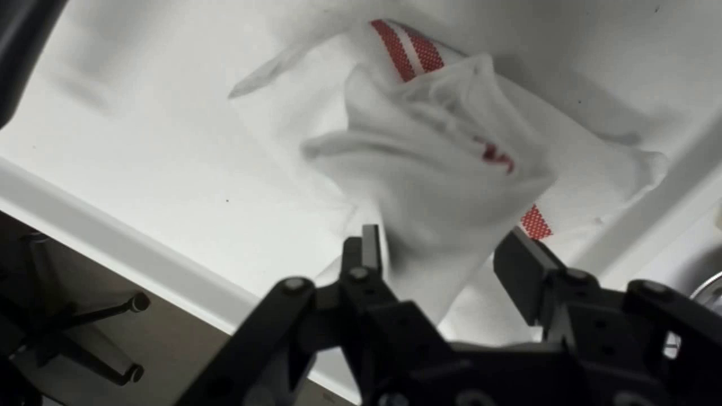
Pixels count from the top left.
From the viewpoint of this photo, pixel (269, 388) is 8.8 cm away.
From the viewpoint of this photo, pixel (228, 330) is 33.3 cm away.
From the viewpoint of this photo, pixel (183, 107) is 27.6 cm away.
From the viewpoint of this photo, pixel (598, 391) is 7.3 cm away.
From the viewpoint of this photo, pixel (150, 335) is 172.7 cm away.
